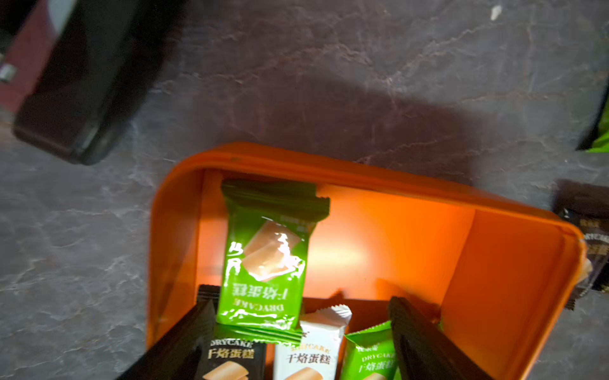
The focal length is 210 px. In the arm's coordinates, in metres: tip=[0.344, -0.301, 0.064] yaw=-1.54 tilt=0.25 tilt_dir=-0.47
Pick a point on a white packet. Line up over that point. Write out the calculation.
White packet: at (307, 362)
Going straight down, the gripper lands at: (297, 272)
Gap right in the picture ≈ 0.009 m
Gap up in the picture ≈ -0.074 m
Picture right, in the arm's axes = (cos(yaw), sin(yaw)) = (cos(-1.54), sin(-1.54)) = (0.031, -1.000)
Picture up, in the arm's axes = (-sin(yaw), cos(yaw)) = (1.000, 0.031)
Move = gap right * picture right + gap up * picture up = 0.009 * (0.031, -1.000) + (-0.074) * (1.000, 0.031) = (-0.074, -0.011) m
Goal = tip + move = (0.344, -0.301) + (-0.074, -0.011) = (0.270, -0.312) m
Distance to move = sqrt((-0.074)^2 + (-0.011)^2) = 0.075 m
Lined up before moving (within 0.02 m)? 0.075 >= 0.02, so no
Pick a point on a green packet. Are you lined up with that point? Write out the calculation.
Green packet: at (369, 363)
Going straight down, the gripper lands at: (297, 272)
Gap right in the picture ≈ 0.053 m
Gap up in the picture ≈ -0.080 m
Picture right, in the arm's axes = (cos(yaw), sin(yaw)) = (cos(-1.54), sin(-1.54)) = (0.031, -1.000)
Picture up, in the arm's axes = (-sin(yaw), cos(yaw)) = (1.000, 0.031)
Move = gap right * picture right + gap up * picture up = 0.053 * (0.031, -1.000) + (-0.080) * (1.000, 0.031) = (-0.078, -0.055) m
Goal = tip + move = (0.344, -0.301) + (-0.078, -0.055) = (0.266, -0.356) m
Distance to move = sqrt((-0.078)^2 + (-0.055)^2) = 0.095 m
Lined up (within 0.02 m)? 0.095 >= 0.02, so no
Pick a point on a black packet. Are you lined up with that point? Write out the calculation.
Black packet: at (246, 354)
Going straight down, the gripper lands at: (297, 272)
Gap right in the picture ≈ -0.033 m
Gap up in the picture ≈ -0.060 m
Picture right, in the arm's axes = (cos(yaw), sin(yaw)) = (cos(-1.54), sin(-1.54)) = (0.031, -1.000)
Picture up, in the arm's axes = (-sin(yaw), cos(yaw)) = (1.000, 0.031)
Move = gap right * picture right + gap up * picture up = -0.033 * (0.031, -1.000) + (-0.060) * (1.000, 0.031) = (-0.061, 0.031) m
Goal = tip + move = (0.344, -0.301) + (-0.061, 0.031) = (0.283, -0.270) m
Distance to move = sqrt((-0.061)^2 + 0.031^2) = 0.068 m
Lined up (within 0.02 m)? 0.068 >= 0.02, so no
